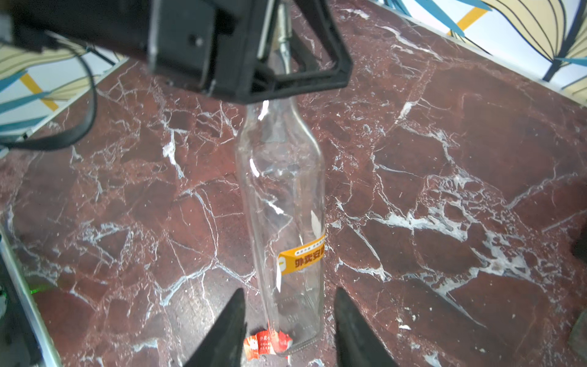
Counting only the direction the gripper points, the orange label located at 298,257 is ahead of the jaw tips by 44 millimetres.
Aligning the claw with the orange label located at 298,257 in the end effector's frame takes 6 millimetres right and 21 millimetres down.
